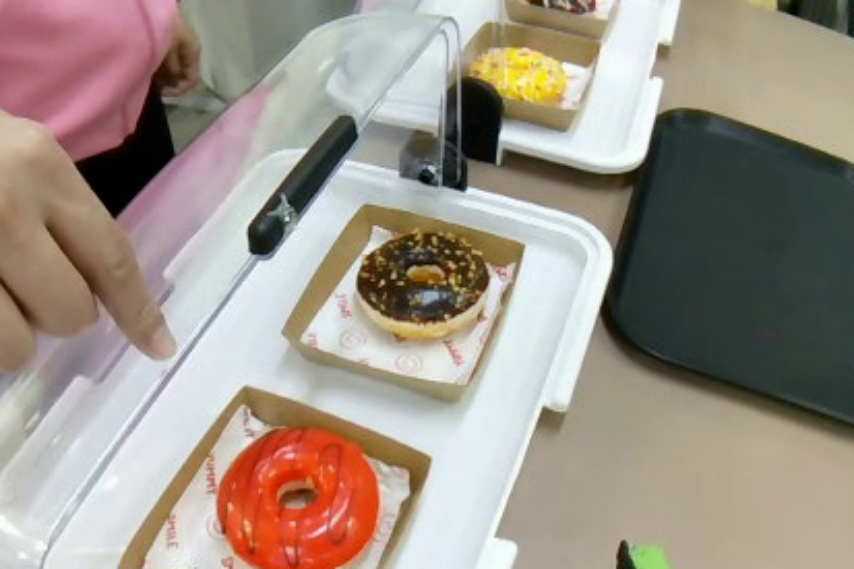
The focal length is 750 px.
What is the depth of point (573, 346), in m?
0.492
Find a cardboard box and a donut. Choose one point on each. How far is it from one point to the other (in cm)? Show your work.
Cardboard box: pixel (501, 251), depth ≈ 55.6 cm
Donut: pixel (290, 534), depth ≈ 39.8 cm
Difference in the image plane ≈ 22.8 cm
Depth difference = 55.6 − 39.8 = 15.8 cm
Straight-line distance = √(difference in the image plane² + depth difference²) = √(22.8² + 15.8²) = 27.7 cm
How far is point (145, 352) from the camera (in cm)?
28.0
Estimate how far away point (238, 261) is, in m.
0.311
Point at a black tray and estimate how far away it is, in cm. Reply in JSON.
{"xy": [757, 265], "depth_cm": 56.4}
